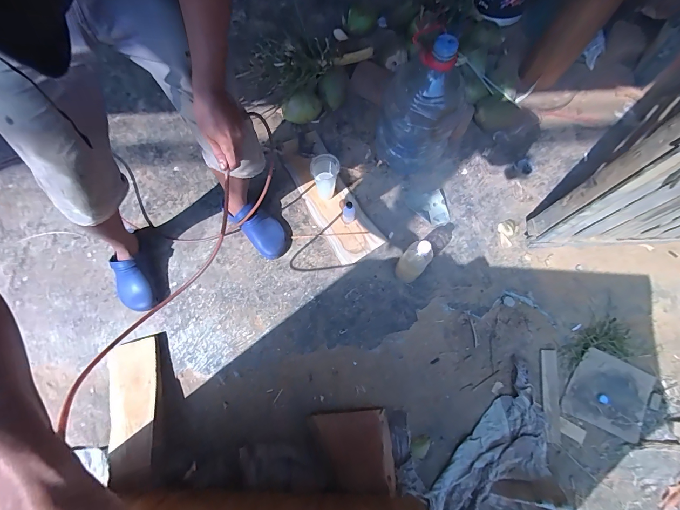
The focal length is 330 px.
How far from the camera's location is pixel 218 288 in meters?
1.056

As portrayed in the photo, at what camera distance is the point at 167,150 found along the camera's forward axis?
1188 millimetres

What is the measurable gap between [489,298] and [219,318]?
86.8cm

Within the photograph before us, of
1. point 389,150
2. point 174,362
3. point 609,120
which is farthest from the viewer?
point 609,120

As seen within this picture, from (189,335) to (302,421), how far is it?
0.437 m

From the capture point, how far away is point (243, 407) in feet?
3.361

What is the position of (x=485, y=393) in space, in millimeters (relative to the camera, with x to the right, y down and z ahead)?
(465, 442, 1069)

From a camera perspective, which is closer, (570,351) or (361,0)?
(570,351)

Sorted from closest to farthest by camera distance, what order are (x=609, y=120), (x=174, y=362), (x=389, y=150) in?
1. (x=174, y=362)
2. (x=389, y=150)
3. (x=609, y=120)

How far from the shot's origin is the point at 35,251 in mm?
1049

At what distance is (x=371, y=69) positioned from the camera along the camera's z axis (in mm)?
1277

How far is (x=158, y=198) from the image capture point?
1.131 metres

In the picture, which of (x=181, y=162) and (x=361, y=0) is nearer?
(x=181, y=162)

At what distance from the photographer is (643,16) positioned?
132.5 cm

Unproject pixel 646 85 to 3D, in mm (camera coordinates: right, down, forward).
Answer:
(1216, -676, 1317)

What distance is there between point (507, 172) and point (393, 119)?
52.3 centimetres

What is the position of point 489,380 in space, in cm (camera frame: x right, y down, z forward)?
(47.7, 40.1, 106.5)

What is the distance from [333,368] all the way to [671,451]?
1.056 m

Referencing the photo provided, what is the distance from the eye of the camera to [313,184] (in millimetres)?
1146

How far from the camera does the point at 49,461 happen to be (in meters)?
0.256

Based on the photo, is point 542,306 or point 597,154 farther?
point 597,154

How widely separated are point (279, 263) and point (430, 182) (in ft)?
1.969

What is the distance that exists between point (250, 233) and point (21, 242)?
73.4 cm
